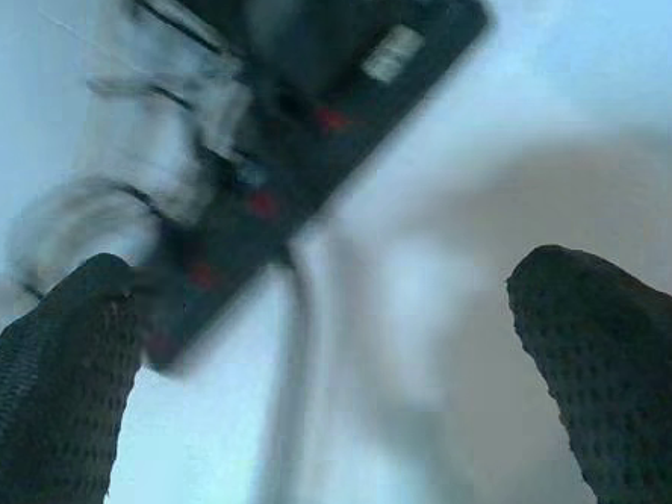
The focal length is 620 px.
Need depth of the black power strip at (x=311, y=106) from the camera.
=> Around 27.6 cm.
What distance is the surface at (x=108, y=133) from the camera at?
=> 46.6 cm from the camera.
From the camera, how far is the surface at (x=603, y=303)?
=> Roughly 8.4 cm from the viewpoint.
